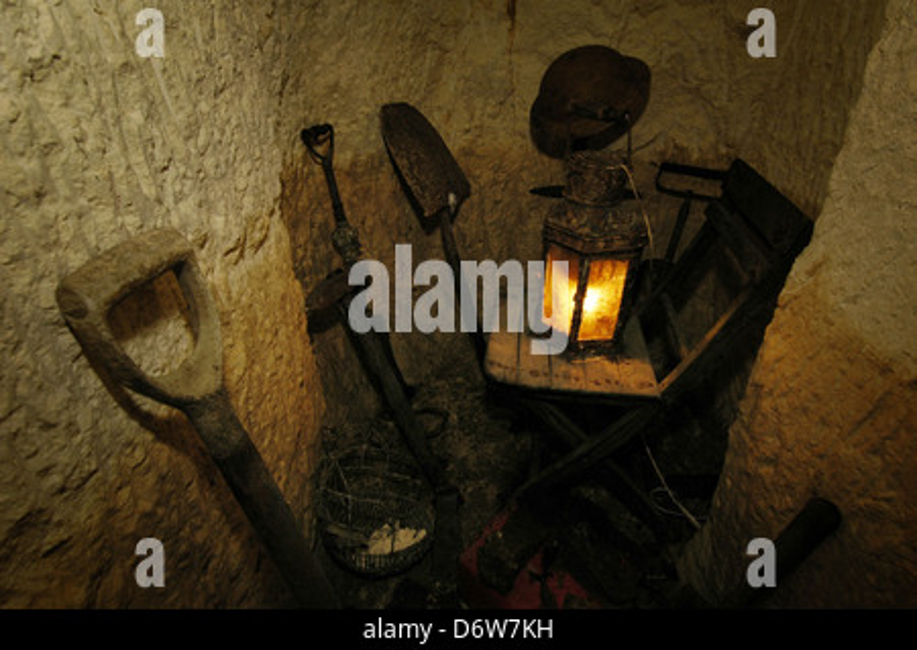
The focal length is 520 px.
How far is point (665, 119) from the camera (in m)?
1.28
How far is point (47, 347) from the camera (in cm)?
50.8
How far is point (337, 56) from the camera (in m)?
0.99
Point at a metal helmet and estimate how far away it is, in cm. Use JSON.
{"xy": [587, 100], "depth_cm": 103.8}
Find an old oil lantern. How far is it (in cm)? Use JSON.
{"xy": [594, 251], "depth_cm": 77.0}
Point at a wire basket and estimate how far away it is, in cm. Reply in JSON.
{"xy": [373, 510], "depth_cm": 103.9}
